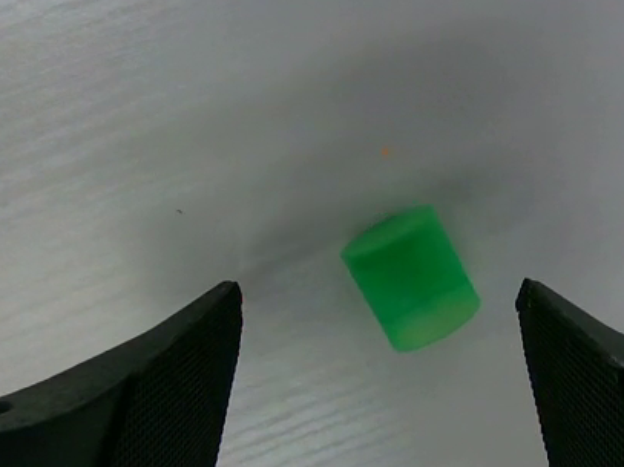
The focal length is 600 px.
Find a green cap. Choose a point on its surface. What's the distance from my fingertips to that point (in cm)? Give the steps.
Where the fingertips would meet: pixel (377, 301), depth ≈ 14.9 cm
Green cap: pixel (403, 262), depth ≈ 14.9 cm
Ahead = object depth - fingertip depth = 14.9 - 14.9 = 0.0 cm
Right of the fingertips ≈ 0.7 cm
Down from the fingertips ≈ -1.0 cm
Distance = √(ahead² + right² + down²) = √(0.0² + 0.7² + (-1.0)²) = 1.2 cm
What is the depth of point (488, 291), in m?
0.170
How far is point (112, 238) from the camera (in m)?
0.143
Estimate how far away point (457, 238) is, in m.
0.163
